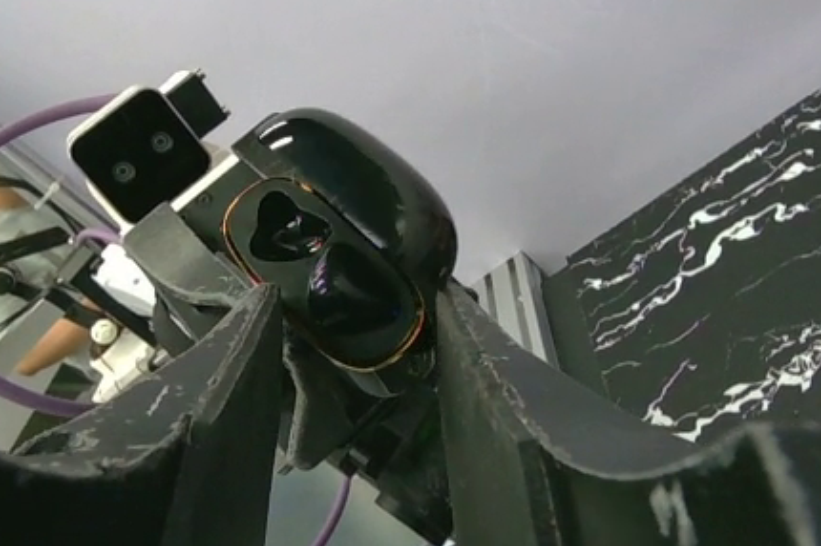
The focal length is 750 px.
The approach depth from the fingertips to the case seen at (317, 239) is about 0.010 meters.
